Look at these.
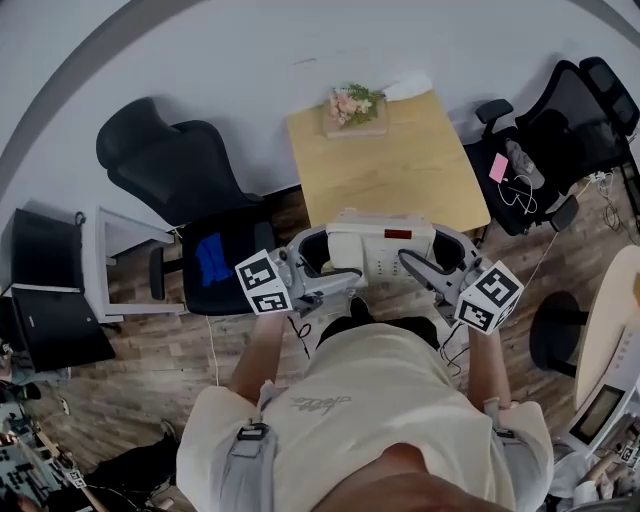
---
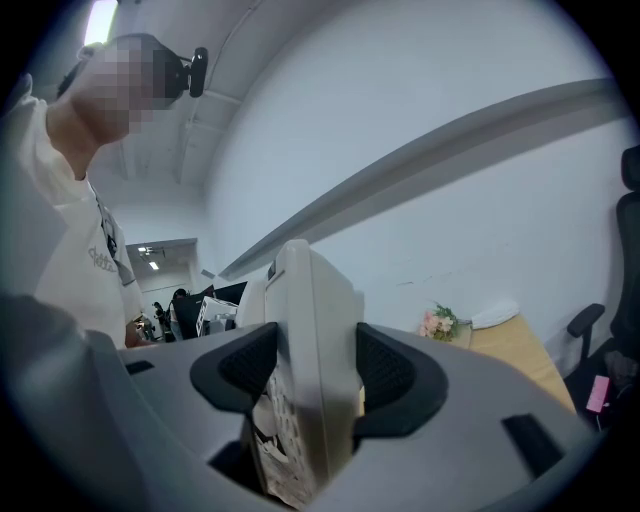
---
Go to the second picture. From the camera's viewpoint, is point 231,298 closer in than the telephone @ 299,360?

No

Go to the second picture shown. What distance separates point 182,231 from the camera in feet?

Around 6.5 ft

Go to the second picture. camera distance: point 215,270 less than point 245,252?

No

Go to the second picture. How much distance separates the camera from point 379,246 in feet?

Around 2.3 ft

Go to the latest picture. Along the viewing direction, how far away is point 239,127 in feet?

Around 4.1 ft

